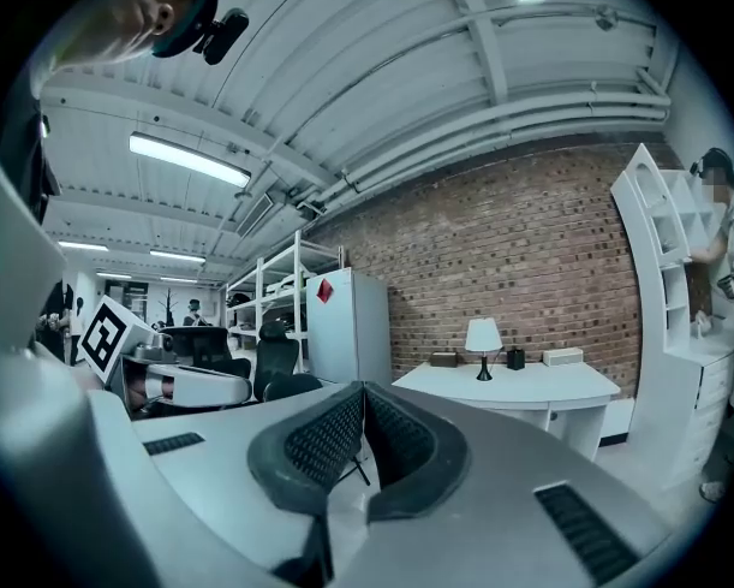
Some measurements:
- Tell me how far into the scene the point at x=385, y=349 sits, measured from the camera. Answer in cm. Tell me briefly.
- Somewhere near 156 centimetres.
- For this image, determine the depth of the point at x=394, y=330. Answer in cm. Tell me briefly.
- Maybe 172 centimetres.
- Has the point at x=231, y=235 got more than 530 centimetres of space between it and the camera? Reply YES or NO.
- NO
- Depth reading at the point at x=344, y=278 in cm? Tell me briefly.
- Estimated at 129 centimetres.
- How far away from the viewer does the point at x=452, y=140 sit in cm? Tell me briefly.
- Estimated at 118 centimetres.
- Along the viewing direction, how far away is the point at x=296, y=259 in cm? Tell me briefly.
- 160 centimetres from the camera.
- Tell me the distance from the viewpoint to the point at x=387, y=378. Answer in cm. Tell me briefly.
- 154 centimetres or so.
